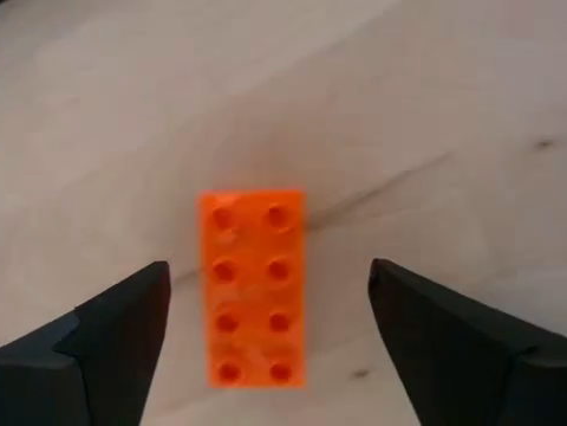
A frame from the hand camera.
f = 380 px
If the end effector should aim straight at the orange block @ (253, 288), what in-plane move is needed?
Left: 4 mm and down: 7 mm

For this image, determine the depth of the orange block @ (253, 288).
120 mm

